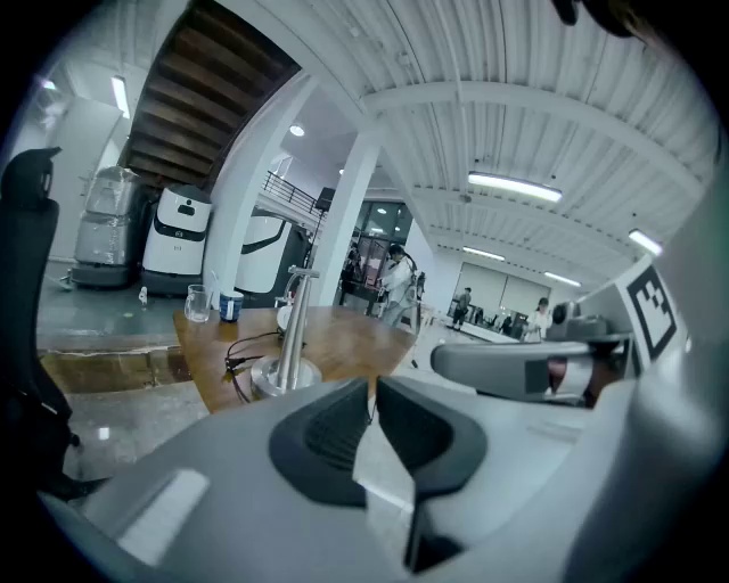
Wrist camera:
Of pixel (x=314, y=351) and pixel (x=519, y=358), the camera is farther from pixel (x=314, y=351).
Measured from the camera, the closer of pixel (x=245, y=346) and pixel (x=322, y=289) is pixel (x=245, y=346).
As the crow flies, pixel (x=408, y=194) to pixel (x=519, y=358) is 312.9 cm.
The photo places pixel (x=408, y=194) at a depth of 263.2 cm.
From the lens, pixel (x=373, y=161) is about 158.5 cm away.
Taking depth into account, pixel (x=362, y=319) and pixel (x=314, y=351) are 55.1 cm apart.
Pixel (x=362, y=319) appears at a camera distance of 102.9 cm.
